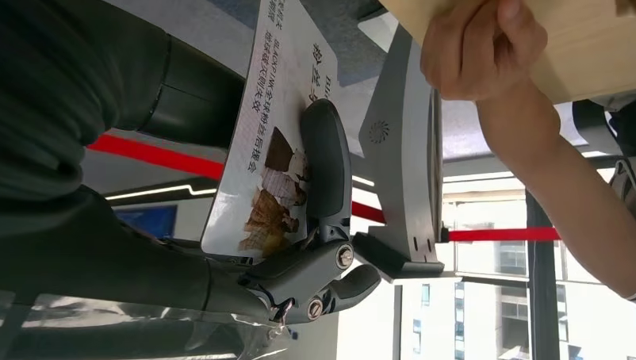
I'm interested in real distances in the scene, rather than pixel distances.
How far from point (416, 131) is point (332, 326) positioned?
2326 millimetres

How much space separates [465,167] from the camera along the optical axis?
351.2 cm

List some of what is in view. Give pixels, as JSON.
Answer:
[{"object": "ID card", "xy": [271, 119]}]

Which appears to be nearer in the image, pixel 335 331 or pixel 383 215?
pixel 383 215

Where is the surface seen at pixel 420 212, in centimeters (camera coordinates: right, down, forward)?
(38.4, 12.3, 127.2)

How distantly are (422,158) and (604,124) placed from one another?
65.9 cm

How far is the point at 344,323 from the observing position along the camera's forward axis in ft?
10.183

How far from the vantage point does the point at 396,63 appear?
135.7cm

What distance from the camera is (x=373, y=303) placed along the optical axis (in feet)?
11.529

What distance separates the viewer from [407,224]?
3.847 feet

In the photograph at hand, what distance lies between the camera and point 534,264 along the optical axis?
3.016m

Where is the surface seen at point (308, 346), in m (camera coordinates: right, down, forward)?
(-0.085, 1.565, 3.168)

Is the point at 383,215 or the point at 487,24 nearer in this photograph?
the point at 487,24

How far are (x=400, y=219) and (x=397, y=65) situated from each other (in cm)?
61.2

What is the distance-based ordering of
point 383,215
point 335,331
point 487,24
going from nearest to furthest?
point 487,24, point 383,215, point 335,331

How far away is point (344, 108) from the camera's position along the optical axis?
252.0 centimetres

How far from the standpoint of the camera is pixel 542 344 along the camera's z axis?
2.800m

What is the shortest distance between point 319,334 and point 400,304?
115.2 cm
